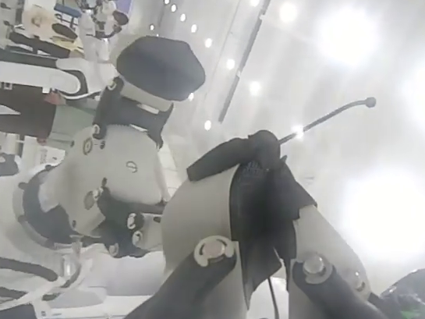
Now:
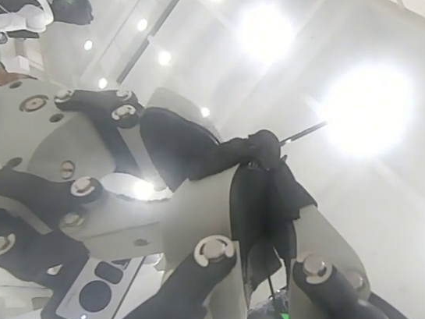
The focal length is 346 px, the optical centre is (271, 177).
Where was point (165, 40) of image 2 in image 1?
[253, 72]
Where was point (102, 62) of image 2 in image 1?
[204, 106]
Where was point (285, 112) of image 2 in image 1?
[380, 108]
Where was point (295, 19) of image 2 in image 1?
[373, 11]
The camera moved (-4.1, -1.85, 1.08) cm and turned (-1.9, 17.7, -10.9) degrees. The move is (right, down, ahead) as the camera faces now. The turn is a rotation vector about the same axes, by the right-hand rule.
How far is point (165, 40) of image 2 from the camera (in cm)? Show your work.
Match in image 1: (253, 72)
Lens distortion: small
With the camera's turn undone = (253, 72) rotated by (1.9, -17.7, 10.9) degrees = (164, 41)
Disparity in x = 164 - 165 = -1 px, too small to triangulate
Depth: about 601.9 cm
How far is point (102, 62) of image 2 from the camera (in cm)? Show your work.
Match in image 1: (204, 106)
Lens distortion: small
With the camera's turn undone = (204, 106) rotated by (1.9, -17.7, 10.9) degrees = (100, 61)
Disparity in x = 100 - 102 = -2 px, too small to triangulate
Depth: about 650.0 cm
